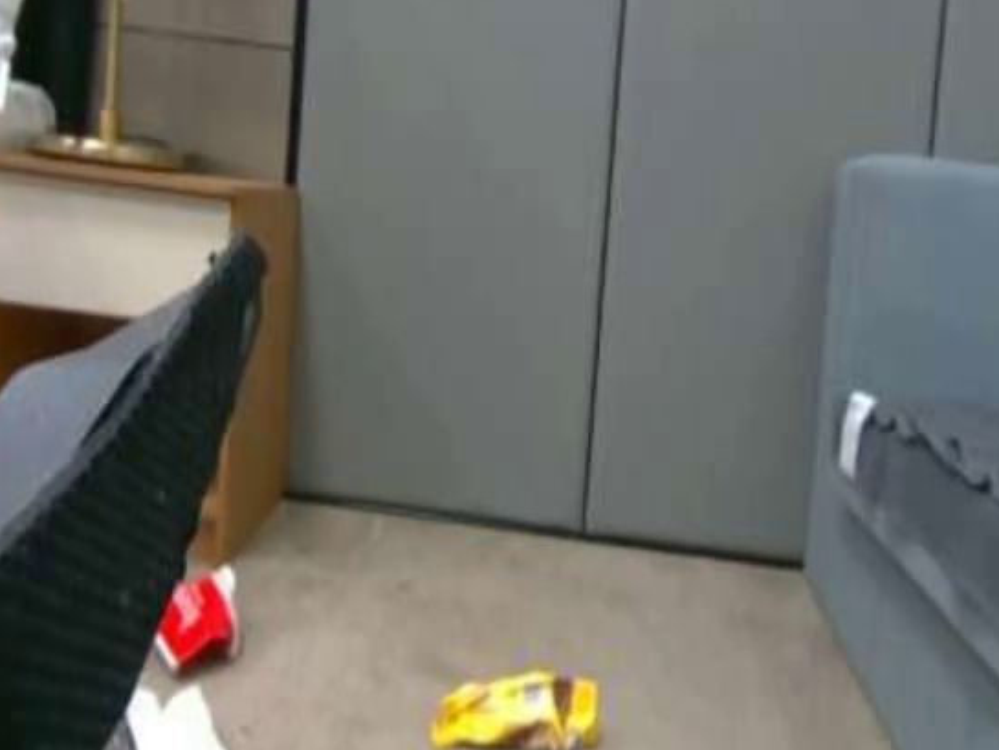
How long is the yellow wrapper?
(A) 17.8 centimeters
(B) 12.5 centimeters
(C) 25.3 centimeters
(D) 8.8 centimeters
(A) 17.8 centimeters
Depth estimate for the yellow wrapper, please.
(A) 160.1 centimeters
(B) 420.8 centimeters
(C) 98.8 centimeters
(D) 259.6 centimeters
(C) 98.8 centimeters
